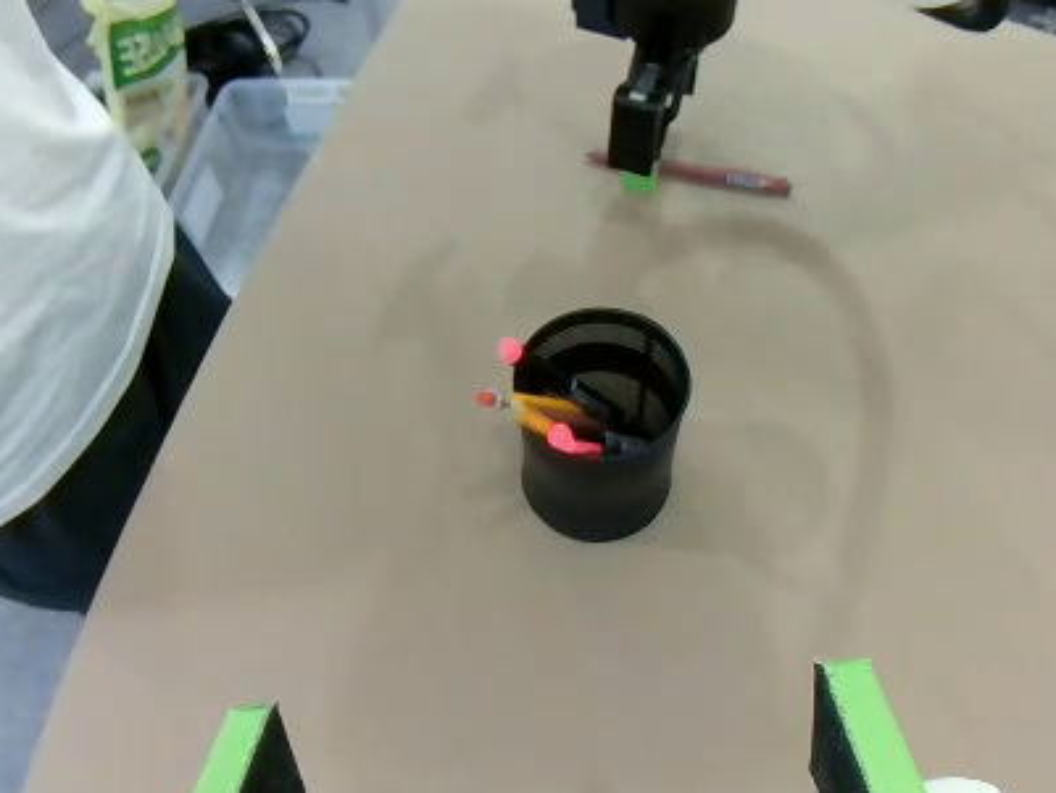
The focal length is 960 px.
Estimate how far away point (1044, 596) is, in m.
0.486
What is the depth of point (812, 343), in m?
0.565
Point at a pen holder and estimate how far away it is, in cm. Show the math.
Pixel: (607, 356)
Endpoints: (601, 309), (601, 541)
Size in pixels = 541 − 309 = 232 px
Actual size ≈ 12.1 cm
Depth = focal length × actual size / size in pixels = 960 × 12.1 / 232 = 50.1 cm
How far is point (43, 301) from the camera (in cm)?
57.6
